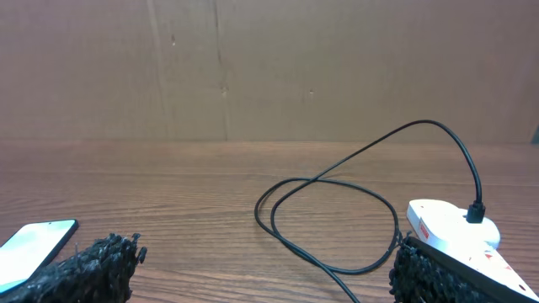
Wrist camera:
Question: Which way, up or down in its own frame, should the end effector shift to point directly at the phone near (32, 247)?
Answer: down

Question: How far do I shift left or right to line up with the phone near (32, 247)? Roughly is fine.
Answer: left: 29 cm

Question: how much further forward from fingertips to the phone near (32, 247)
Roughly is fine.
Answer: 18 cm

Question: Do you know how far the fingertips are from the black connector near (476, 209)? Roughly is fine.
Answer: 31 cm

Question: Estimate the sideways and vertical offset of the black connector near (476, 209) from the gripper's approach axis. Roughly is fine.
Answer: right: 23 cm, down: 11 cm

